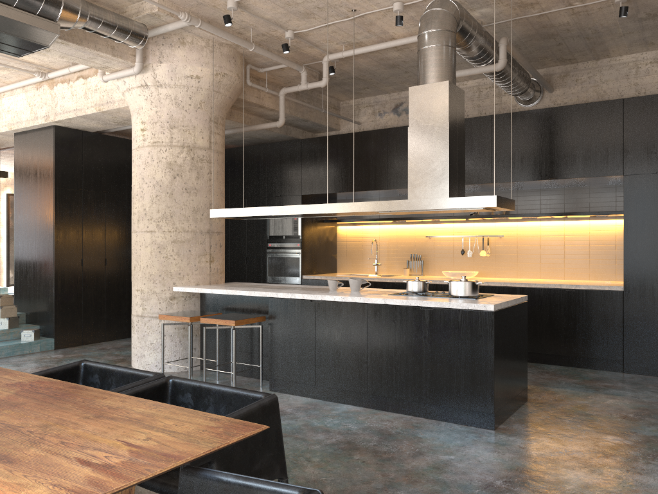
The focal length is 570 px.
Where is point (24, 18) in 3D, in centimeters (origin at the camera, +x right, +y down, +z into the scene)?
(-237, -177, 443)

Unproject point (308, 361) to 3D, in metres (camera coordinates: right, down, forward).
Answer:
(-0.19, 1.05, 5.21)

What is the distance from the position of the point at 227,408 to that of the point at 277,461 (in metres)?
0.33

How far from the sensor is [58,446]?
1793 mm

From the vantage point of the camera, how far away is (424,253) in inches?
340

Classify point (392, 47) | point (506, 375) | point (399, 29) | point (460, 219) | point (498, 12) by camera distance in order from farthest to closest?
point (460, 219) > point (392, 47) > point (399, 29) > point (498, 12) > point (506, 375)

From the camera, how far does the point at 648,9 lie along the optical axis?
5.78 m

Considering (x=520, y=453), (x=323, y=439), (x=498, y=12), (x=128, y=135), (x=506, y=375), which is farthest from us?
(x=128, y=135)

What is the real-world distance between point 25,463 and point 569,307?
613 cm

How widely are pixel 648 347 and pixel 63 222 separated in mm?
7376

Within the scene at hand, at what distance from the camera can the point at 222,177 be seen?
679cm

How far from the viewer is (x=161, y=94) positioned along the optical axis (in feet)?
20.5

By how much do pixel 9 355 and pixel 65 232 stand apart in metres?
1.73

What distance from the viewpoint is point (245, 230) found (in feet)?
30.3

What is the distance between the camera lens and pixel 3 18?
432cm

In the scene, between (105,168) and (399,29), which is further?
(105,168)

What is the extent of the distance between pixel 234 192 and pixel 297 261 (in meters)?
1.70

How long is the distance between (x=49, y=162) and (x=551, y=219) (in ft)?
22.3

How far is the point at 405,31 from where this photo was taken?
639 cm

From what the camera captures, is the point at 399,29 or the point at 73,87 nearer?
the point at 399,29

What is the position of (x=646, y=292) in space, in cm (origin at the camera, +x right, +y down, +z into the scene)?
(343, 50, 614)

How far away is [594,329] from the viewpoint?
21.1 feet

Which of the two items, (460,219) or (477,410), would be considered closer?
(477,410)
